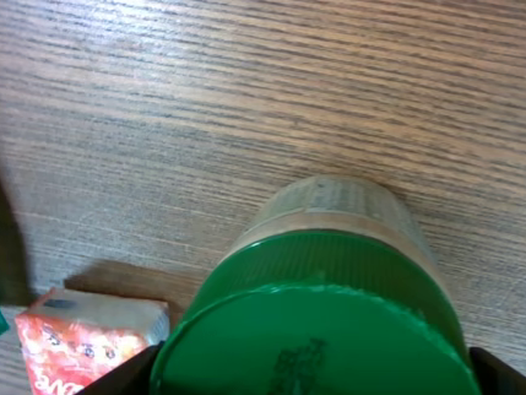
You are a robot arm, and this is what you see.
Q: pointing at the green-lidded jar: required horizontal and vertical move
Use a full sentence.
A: Aligning the claw with the green-lidded jar in the tool frame takes 0.0 inches left and 0.9 inches up.
